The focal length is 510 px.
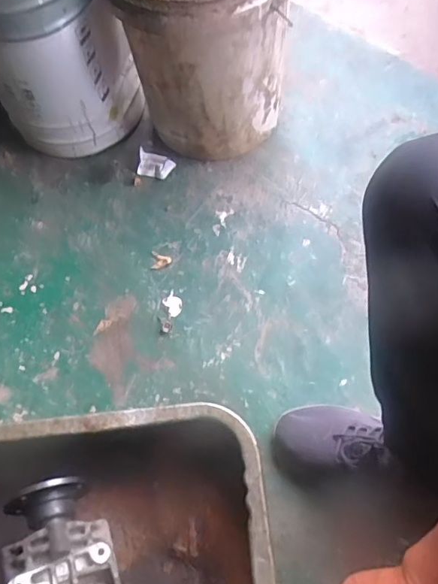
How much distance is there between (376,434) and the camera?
0.616 m

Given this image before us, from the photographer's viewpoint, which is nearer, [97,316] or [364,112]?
[97,316]

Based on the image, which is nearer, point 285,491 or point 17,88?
point 285,491

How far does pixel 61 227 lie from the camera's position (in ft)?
2.886

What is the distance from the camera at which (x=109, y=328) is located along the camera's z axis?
0.789 meters

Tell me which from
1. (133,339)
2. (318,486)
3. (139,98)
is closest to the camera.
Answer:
(318,486)

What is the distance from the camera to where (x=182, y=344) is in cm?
77.5

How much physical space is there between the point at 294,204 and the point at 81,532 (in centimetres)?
59.6

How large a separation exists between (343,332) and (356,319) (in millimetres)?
31

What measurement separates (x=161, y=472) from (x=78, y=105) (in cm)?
60.3

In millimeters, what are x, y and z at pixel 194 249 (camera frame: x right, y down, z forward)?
(-42, -72, 859)

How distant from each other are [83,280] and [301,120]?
1.660ft

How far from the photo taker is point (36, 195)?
916mm

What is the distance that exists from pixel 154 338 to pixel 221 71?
0.416 meters

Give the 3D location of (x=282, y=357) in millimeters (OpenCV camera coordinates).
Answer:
(94, 97, 756)

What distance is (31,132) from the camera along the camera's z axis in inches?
36.50

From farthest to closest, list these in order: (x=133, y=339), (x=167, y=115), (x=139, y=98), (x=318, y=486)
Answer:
(x=139, y=98), (x=167, y=115), (x=133, y=339), (x=318, y=486)

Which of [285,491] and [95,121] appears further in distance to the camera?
[95,121]

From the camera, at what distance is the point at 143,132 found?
0.964 m

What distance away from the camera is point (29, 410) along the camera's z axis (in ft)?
2.440

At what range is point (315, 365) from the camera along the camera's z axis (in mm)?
751

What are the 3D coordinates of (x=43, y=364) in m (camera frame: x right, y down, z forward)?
(-0.265, 0.110, 0.768)

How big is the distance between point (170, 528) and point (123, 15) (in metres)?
0.679
